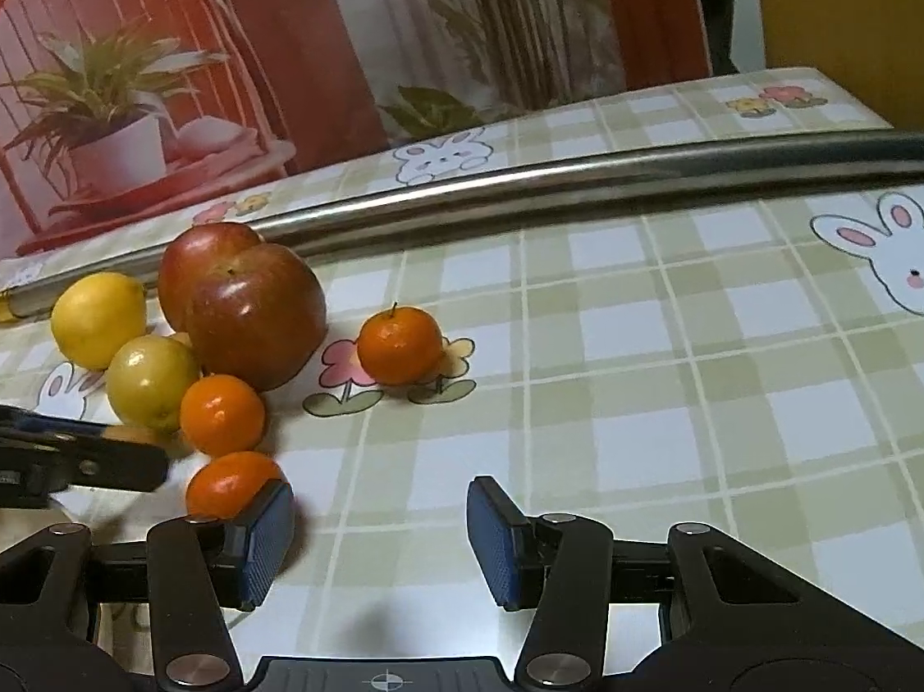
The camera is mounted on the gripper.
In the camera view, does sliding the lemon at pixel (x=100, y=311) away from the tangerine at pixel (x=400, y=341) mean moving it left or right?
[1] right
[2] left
[2]

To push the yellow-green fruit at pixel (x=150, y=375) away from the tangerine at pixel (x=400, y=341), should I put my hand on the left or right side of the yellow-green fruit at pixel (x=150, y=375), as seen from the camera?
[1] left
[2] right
[2]

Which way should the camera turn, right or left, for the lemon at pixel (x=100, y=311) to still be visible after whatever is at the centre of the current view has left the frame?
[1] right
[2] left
[2]

